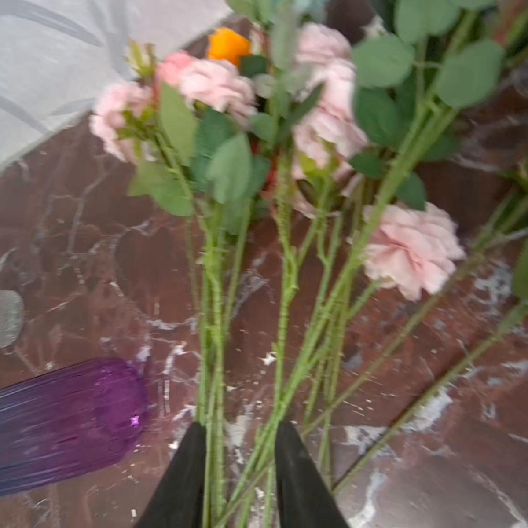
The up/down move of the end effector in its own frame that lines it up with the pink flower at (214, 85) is 102 millimeters up.
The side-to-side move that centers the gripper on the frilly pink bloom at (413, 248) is 126 millimeters to the right.
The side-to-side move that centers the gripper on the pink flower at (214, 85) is 16 millimeters to the left.
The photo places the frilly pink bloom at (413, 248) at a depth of 208 millimeters.
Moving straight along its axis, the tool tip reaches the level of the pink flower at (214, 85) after 227 millimeters.
